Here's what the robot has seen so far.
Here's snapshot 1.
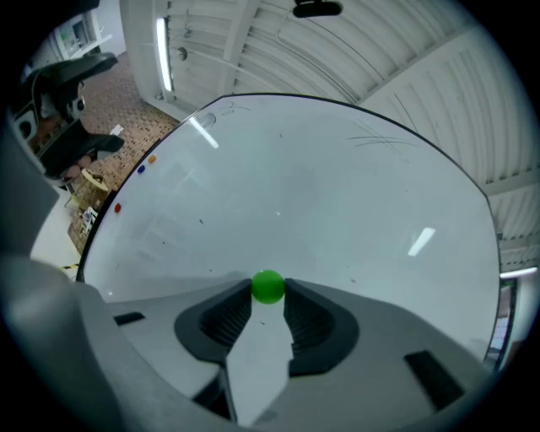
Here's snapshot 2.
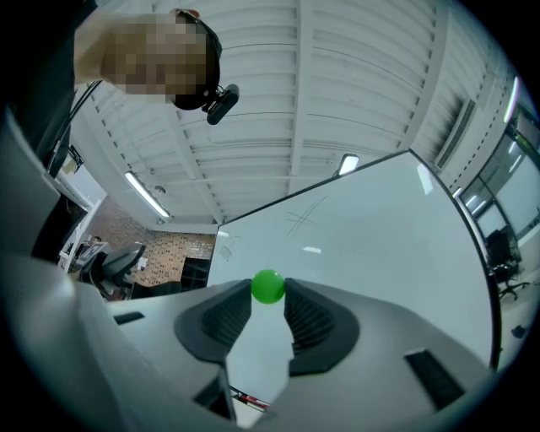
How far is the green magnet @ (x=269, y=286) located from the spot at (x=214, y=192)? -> Approximately 2.385 meters.
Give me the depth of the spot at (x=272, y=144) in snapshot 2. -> Approximately 1.517 meters.
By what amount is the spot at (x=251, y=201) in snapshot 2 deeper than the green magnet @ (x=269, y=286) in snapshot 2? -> Approximately 2.318 meters.
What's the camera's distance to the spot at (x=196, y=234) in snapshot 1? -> Approximately 0.152 meters.
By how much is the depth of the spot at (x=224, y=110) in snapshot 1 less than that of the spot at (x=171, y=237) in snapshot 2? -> 2.317 meters.
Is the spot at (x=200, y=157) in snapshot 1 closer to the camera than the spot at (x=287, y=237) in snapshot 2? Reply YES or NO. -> YES.
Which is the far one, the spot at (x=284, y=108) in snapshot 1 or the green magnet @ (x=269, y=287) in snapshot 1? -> The spot at (x=284, y=108) in snapshot 1.
